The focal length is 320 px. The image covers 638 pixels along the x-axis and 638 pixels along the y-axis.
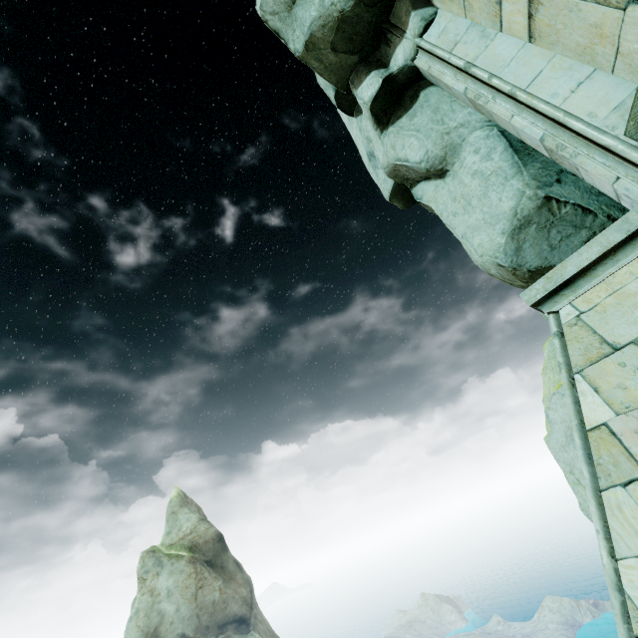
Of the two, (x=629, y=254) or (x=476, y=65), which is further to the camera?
(x=476, y=65)

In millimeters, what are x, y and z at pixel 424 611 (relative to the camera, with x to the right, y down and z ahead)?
(24624, 68502, 74688)

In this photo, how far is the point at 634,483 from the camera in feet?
8.02

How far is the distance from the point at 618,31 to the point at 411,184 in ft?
14.3

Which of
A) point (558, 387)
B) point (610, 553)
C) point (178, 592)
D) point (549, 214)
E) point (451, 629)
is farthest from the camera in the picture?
point (451, 629)

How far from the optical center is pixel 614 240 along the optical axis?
2699 millimetres

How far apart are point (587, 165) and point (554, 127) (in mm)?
575

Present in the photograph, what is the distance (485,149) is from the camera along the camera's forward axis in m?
4.80

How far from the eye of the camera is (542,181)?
14.3 feet

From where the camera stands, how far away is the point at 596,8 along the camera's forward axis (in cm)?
270

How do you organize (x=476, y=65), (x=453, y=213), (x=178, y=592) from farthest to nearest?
(x=178, y=592) → (x=453, y=213) → (x=476, y=65)

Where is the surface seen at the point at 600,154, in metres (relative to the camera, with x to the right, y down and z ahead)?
(2.62, -1.54, 2.97)

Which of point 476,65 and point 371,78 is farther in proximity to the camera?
point 371,78

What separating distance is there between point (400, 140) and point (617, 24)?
11.8 feet

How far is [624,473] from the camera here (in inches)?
98.3

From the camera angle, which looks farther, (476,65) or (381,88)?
(381,88)

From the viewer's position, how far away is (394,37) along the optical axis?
538cm

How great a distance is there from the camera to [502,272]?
195 inches

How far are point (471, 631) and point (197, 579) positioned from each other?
218ft

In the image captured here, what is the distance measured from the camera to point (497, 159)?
467 centimetres

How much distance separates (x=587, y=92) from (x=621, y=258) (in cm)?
168

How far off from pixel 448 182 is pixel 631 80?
9.33 feet

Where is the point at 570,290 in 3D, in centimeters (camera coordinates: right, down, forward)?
(232, -26, 295)
